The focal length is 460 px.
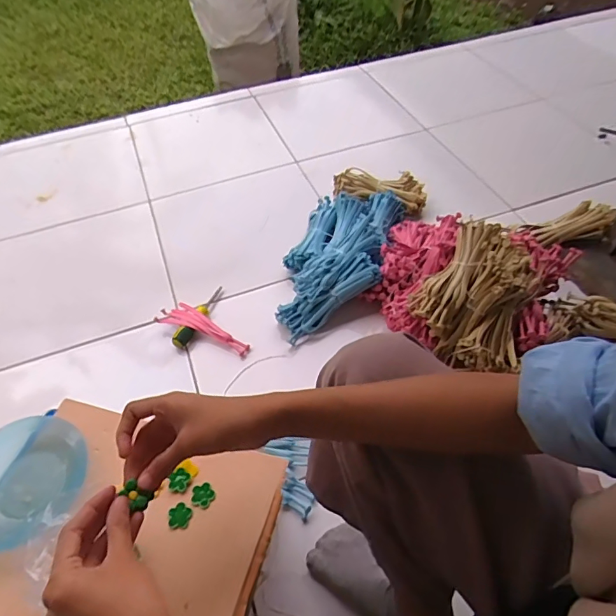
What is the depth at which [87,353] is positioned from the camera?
2.767 ft

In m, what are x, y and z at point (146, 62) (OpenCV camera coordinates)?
(-0.734, -1.112, 2.080)

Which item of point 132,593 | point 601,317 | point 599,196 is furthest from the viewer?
point 599,196

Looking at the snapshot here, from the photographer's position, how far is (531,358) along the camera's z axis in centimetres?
33.3

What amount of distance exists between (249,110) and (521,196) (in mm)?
931

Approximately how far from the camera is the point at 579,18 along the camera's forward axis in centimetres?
161.4

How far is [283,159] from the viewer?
4.518 feet

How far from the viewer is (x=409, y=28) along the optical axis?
1929 millimetres

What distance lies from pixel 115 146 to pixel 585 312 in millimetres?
1252

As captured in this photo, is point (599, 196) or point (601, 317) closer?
point (601, 317)

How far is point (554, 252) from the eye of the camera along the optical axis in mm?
801

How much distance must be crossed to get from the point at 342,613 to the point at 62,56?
2.447 meters

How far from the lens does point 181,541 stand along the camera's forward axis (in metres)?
0.433

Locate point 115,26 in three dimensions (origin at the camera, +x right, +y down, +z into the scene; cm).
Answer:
(-97.7, -142.9, 232.8)

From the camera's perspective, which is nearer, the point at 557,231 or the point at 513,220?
the point at 557,231

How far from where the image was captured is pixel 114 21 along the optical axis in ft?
7.752

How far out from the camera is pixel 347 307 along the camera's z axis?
85.1cm

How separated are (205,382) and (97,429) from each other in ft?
1.027

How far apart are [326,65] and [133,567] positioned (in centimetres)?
200.9

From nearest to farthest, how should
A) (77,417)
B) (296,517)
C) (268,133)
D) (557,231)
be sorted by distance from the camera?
1. (77,417)
2. (296,517)
3. (557,231)
4. (268,133)

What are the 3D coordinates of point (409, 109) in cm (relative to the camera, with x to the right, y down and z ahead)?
(37.1, -72.5, 167.9)

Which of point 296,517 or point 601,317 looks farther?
point 601,317

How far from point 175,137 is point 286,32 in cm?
57.4
